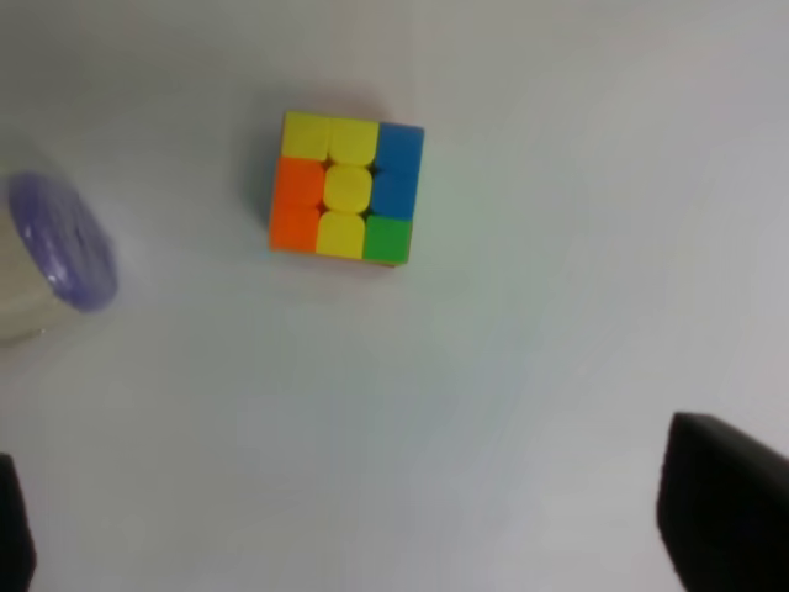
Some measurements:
<question>What's the minimum gripper opening that fits around the cube? Roughly is fine. Use a full sentence.</question>
<answer>The real width of the cube is roughly 2 in.</answer>
